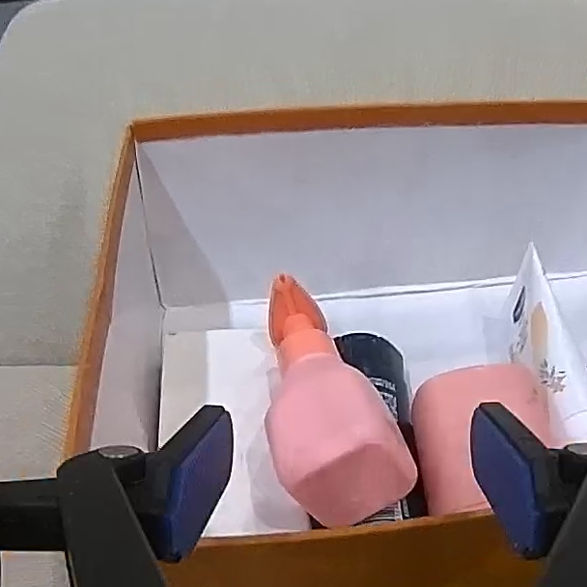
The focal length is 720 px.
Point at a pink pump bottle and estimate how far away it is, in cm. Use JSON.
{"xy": [342, 459], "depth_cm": 22.5}
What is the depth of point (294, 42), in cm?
46.3
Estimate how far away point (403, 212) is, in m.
0.375
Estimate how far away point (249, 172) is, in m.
0.344
